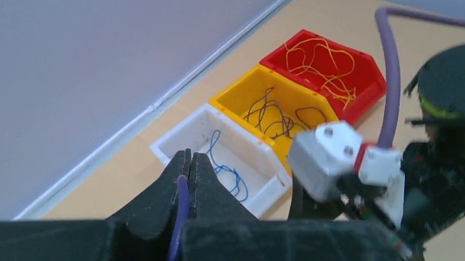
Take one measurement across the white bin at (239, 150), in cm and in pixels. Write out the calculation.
Real size: about 18.8 cm
Edges: (176, 126), (278, 199)
Size in pixels = sqrt((278 - 176)^2 + (199 - 126)^2) = 125 px
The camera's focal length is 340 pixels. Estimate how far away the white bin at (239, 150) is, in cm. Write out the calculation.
Depth = focal length * real size / size in pixels = 340 * 18.8 / 125 = 51.1 cm
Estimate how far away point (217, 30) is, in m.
0.747
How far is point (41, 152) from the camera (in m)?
0.562
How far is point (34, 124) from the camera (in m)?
0.531
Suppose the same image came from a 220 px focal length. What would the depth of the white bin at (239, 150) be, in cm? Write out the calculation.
Depth = focal length * real size / size in pixels = 220 * 18.8 / 125 = 33.1 cm
